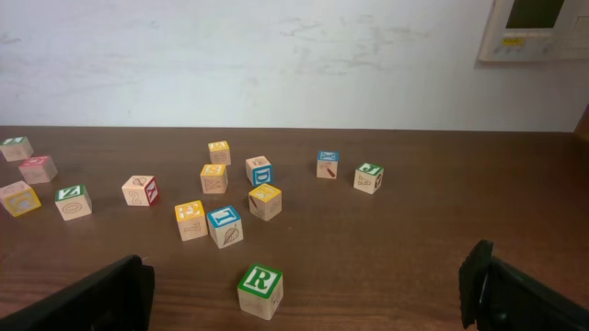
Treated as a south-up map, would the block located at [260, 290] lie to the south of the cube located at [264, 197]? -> no
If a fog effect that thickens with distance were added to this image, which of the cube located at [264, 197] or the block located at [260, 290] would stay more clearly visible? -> the block
